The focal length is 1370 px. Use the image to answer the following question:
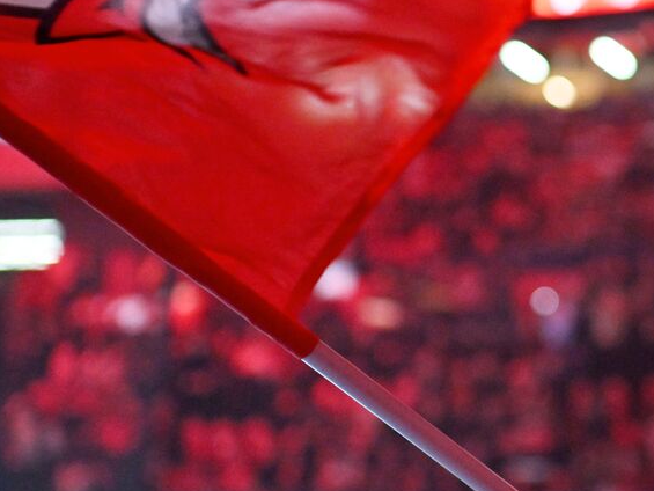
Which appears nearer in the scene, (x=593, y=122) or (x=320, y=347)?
(x=320, y=347)

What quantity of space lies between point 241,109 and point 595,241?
6677mm

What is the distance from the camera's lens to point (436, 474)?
627 centimetres

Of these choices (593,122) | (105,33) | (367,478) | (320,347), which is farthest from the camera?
(593,122)

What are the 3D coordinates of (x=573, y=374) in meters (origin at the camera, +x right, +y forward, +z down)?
(1.27, 7.01, 0.67)

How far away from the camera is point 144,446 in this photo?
233 inches

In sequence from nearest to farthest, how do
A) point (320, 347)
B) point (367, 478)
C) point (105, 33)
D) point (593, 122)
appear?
point (320, 347), point (105, 33), point (367, 478), point (593, 122)

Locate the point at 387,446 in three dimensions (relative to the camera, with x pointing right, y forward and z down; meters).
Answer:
(0.29, 6.51, 0.95)

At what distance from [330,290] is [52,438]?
2643 millimetres

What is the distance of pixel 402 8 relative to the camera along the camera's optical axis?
70.7 inches

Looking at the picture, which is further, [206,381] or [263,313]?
[206,381]

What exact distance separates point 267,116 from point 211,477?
5206 millimetres

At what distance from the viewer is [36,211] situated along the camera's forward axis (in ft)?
19.1

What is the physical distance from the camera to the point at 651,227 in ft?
26.0

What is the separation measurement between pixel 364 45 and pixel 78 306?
4.49 metres

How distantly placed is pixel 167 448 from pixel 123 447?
2.49 feet

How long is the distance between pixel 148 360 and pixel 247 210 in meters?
4.81

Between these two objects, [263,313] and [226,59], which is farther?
[226,59]

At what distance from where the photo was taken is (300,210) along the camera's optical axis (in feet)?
4.50

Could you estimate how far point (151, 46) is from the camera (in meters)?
1.47

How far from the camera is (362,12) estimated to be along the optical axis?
69.1 inches

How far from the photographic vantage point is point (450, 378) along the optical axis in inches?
289

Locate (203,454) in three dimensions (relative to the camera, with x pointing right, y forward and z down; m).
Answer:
(-0.58, 6.64, 0.99)
